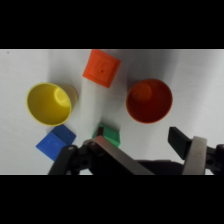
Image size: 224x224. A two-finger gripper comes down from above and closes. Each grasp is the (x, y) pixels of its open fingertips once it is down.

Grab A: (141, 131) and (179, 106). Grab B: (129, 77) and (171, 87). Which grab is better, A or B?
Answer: B

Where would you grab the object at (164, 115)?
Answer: [[129, 115], [161, 79]]

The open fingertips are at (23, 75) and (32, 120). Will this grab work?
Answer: No

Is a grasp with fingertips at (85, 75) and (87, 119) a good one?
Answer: No

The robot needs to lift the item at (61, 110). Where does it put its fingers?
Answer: [[42, 80], [68, 121]]

